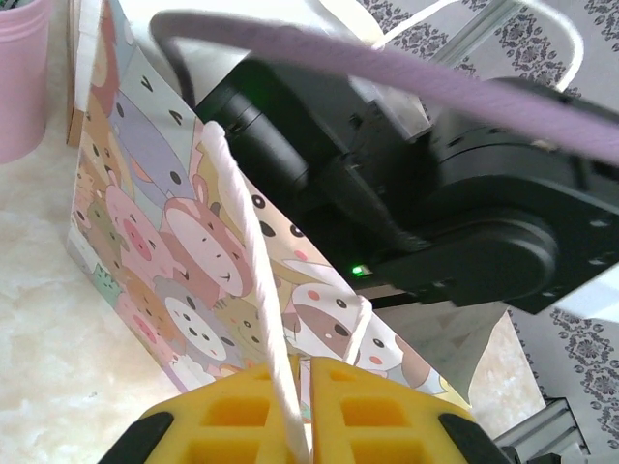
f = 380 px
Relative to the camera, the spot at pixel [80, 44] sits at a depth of 370 mm.
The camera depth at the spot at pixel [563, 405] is 662 mm.
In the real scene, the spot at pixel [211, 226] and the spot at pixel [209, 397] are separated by 99 mm, point to point.
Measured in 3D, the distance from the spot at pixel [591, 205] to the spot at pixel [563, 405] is 735 mm.
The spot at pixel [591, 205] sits 110 mm from the camera.
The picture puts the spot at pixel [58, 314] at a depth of 311 mm.
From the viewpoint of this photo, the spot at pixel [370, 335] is 142 mm away.
